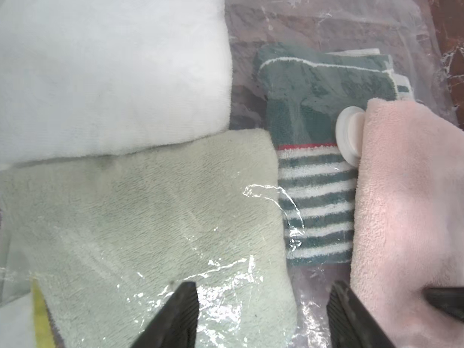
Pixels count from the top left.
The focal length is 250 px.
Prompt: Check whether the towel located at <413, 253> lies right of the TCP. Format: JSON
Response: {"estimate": true}

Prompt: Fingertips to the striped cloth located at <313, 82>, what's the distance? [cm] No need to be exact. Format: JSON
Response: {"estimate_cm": 18}

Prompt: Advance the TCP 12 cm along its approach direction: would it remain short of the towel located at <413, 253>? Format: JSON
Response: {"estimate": false}

